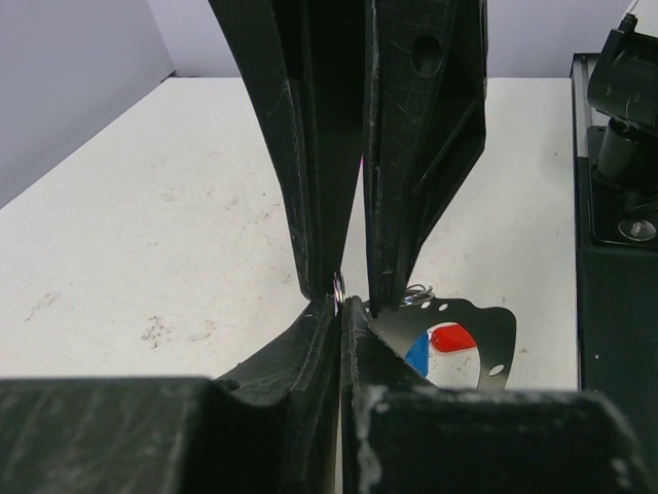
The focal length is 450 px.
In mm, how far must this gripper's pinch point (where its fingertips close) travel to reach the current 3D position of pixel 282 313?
255

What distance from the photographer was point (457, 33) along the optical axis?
0.417 ft

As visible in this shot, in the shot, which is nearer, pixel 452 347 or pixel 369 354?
pixel 369 354

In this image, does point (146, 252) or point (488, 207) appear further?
point (146, 252)

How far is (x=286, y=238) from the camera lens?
46.9 centimetres

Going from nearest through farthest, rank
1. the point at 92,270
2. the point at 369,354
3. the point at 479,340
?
the point at 369,354 → the point at 479,340 → the point at 92,270

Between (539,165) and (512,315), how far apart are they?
21.6 centimetres

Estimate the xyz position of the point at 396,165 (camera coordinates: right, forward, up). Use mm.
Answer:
(20, 127, 23)

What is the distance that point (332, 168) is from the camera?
0.144 meters

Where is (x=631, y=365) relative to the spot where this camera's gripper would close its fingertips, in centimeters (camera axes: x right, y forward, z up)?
(21.3, 15.2, -6.6)

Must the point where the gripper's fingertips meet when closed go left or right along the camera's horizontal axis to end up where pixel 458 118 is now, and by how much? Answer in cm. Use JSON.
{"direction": "right", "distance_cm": 4.0}

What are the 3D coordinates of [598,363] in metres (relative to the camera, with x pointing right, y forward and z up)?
(0.196, 0.308, -0.085)

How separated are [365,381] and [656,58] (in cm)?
39.0

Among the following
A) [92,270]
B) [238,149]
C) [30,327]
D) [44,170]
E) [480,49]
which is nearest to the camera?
[480,49]

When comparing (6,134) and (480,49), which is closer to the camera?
(480,49)

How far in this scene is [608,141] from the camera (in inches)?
15.90

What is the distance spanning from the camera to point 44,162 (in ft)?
2.293

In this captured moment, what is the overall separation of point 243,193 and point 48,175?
323mm

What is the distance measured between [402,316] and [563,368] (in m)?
0.127

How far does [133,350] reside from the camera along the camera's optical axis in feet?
1.304

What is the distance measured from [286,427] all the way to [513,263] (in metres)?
0.376

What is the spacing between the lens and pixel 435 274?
0.398 meters

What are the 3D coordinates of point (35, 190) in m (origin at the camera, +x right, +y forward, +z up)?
(-0.402, 0.631, 0.077)

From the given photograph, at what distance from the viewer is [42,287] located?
481 millimetres

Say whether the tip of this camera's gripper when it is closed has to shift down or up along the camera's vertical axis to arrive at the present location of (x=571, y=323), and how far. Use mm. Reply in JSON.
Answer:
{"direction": "down", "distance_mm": 41}

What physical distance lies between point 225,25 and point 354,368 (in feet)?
0.339

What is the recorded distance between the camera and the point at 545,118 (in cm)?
54.8
